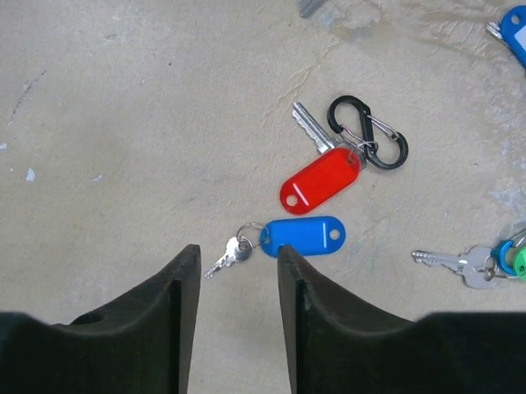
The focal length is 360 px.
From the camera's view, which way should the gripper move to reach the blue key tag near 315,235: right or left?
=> right
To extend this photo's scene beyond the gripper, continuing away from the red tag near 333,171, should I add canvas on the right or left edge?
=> left
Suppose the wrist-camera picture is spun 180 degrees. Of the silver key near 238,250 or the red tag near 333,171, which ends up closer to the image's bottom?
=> the red tag
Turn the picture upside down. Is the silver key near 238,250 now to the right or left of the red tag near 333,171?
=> right
